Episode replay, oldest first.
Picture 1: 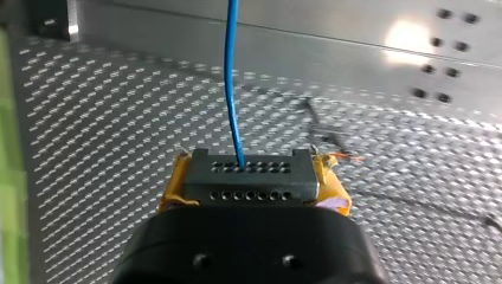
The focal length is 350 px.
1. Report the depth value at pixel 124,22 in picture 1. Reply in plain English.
I'd say 410 mm.
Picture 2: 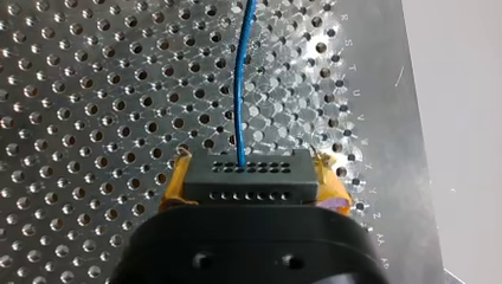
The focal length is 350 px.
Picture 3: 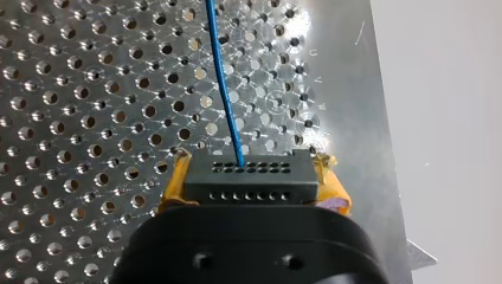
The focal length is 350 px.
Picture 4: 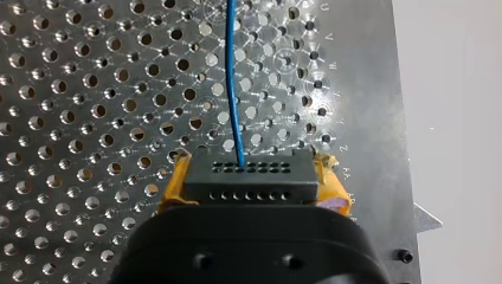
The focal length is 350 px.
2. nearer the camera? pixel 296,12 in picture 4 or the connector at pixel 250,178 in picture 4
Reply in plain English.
The connector at pixel 250,178 in picture 4 is the nearer one.
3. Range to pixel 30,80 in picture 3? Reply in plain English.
I'd say 232 mm.
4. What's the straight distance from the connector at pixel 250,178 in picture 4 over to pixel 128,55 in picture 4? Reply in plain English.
The distance is about 160 mm.
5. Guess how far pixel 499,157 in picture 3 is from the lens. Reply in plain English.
Maybe 293 mm.
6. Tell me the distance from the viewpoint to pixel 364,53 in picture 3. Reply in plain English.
Somewhere near 262 mm.
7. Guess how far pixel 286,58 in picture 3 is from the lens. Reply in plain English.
Around 255 mm.
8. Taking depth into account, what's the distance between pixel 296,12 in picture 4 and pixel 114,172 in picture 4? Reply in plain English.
I'd say 165 mm.
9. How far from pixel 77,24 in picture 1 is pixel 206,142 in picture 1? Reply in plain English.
About 204 mm apart.
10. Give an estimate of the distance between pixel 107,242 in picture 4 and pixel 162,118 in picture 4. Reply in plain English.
96 mm
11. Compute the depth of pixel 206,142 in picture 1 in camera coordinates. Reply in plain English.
463 mm or so.
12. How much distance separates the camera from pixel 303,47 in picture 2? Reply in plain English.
The camera is 276 mm from pixel 303,47 in picture 2.
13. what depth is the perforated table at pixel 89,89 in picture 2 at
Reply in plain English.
Roughly 263 mm from the viewpoint.
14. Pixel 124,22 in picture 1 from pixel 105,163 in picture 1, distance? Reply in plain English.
Just about 188 mm.
